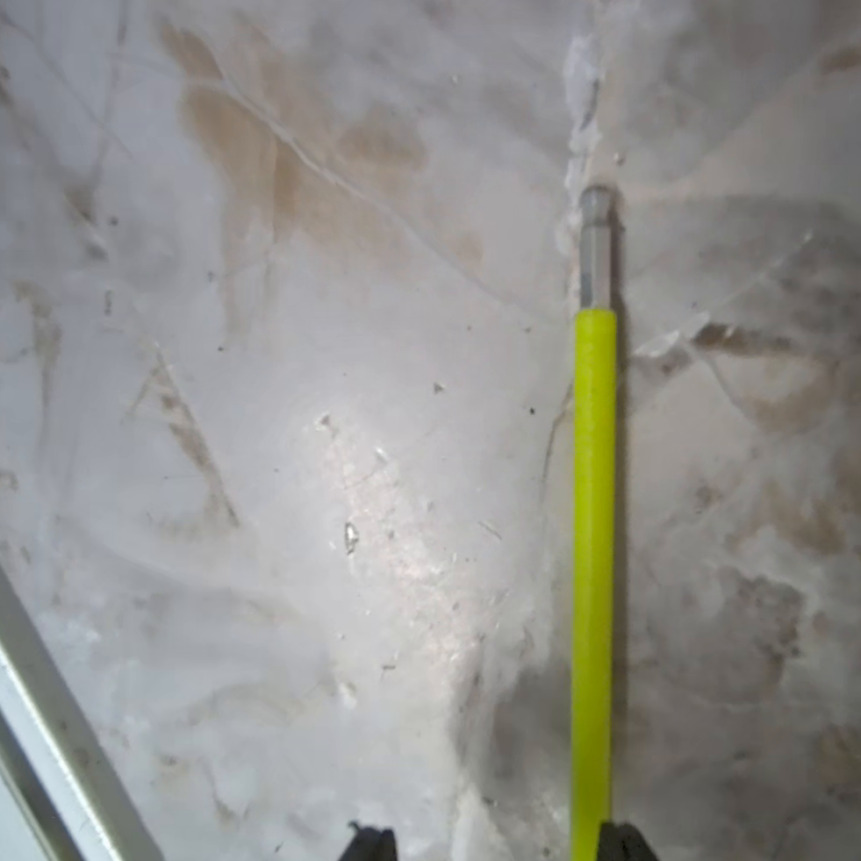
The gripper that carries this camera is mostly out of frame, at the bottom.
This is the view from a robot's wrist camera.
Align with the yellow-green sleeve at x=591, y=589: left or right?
Right.
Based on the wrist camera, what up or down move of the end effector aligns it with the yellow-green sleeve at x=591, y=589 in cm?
3 cm up.
